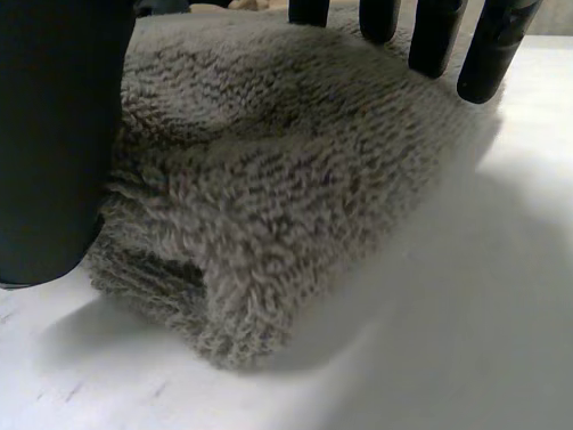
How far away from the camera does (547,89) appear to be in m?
0.287

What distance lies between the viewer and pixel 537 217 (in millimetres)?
143

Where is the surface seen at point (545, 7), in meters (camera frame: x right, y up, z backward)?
(0.331, 0.265, -0.560)

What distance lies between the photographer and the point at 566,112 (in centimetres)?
23.9

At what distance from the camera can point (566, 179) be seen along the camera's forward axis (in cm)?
16.5

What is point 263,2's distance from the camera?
528 mm

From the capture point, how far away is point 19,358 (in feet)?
0.400

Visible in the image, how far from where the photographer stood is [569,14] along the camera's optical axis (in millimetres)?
548

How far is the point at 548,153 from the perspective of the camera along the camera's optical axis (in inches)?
7.43

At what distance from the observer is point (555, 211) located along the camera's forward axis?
14.5 centimetres
